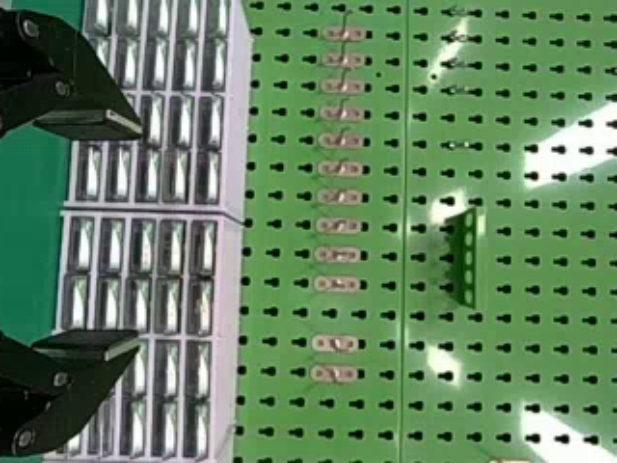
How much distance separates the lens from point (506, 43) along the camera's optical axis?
76.3 cm

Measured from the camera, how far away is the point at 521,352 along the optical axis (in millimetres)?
698

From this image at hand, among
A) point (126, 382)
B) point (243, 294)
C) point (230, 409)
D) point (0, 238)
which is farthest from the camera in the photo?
point (243, 294)

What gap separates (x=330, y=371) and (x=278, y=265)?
0.200m

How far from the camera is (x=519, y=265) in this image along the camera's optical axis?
0.711 m

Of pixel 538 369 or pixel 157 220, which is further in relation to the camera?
pixel 538 369

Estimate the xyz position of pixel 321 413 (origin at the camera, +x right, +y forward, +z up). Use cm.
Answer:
(2.1, 69.7, -30.7)

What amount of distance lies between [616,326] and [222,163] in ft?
2.327

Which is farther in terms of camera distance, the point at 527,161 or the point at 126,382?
the point at 527,161

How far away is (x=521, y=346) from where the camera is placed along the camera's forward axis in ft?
2.295

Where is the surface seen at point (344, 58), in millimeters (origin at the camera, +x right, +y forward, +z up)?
(64, 751, 311)

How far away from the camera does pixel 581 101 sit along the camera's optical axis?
28.92 inches

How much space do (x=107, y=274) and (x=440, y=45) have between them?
0.673 m

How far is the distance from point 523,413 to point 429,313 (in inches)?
9.15

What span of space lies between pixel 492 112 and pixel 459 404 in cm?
51.3

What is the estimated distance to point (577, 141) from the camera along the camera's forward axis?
2.390 feet

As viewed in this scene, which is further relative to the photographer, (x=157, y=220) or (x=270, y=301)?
(x=270, y=301)

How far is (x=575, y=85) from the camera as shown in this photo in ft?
2.420

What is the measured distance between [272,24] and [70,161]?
1.390 ft

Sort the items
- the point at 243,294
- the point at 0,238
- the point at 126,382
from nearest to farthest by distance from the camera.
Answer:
1. the point at 0,238
2. the point at 126,382
3. the point at 243,294

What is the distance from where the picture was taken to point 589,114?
732 millimetres

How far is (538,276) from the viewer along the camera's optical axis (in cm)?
70.9

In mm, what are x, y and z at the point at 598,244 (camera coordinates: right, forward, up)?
(509, 711, -22)
